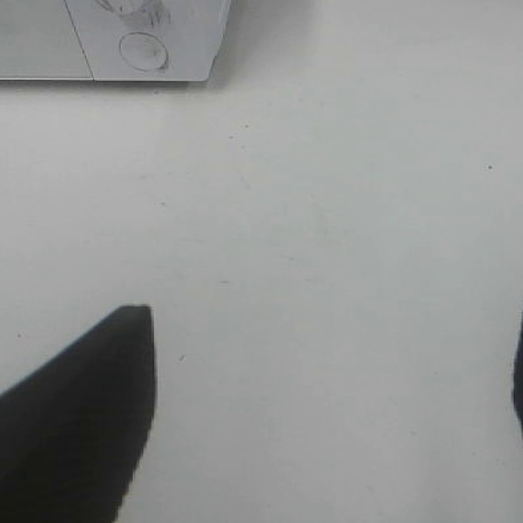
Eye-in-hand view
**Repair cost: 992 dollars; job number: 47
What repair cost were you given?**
992 dollars

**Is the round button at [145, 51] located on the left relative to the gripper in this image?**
Yes.

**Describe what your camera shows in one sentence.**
A mostly bare white surface with small dark specks is seen from above, with part of a silver-grey object at the top left and dark gripper fingers at the left and right edges.

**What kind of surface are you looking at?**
A plain white, slightly marked surface

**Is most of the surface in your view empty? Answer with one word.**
Yes

